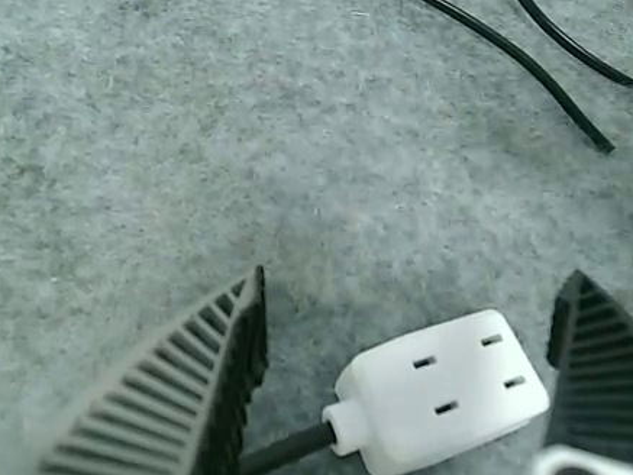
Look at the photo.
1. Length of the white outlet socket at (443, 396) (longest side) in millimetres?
59 mm.
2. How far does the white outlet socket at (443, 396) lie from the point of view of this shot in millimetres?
164 mm.
